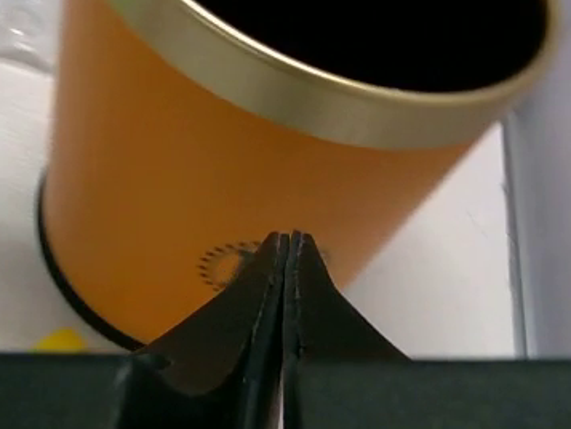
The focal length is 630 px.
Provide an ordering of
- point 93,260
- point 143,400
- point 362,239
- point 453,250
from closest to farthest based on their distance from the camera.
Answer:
point 143,400 < point 362,239 < point 93,260 < point 453,250

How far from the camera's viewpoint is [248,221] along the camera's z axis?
0.882 feet

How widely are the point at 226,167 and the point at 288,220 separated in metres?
0.039

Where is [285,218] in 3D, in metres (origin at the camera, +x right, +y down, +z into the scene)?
(0.000, 0.001, 0.266)

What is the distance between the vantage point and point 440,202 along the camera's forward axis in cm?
56.0

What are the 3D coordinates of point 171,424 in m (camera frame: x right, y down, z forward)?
(-0.008, 0.015, 0.046)

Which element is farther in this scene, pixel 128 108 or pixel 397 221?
pixel 397 221

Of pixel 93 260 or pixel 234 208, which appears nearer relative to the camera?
pixel 234 208

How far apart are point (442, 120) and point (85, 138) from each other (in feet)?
0.526

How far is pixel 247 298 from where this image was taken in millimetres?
104

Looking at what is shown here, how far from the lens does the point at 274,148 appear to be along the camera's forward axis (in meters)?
0.229

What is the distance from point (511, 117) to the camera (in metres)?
0.705

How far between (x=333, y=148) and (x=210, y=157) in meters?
0.049

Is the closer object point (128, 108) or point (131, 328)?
point (128, 108)

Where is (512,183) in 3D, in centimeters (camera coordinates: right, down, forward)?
(23.4, -3.2, 63.3)

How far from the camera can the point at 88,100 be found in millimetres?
267

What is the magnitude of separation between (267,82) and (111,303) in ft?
0.706

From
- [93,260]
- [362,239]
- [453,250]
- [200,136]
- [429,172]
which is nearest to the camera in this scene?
[200,136]

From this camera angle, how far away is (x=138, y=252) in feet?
1.034

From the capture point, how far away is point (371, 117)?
0.691 ft

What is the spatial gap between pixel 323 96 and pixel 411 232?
1.130 ft

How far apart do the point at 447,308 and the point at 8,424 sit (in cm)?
49.6

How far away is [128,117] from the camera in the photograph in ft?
0.822
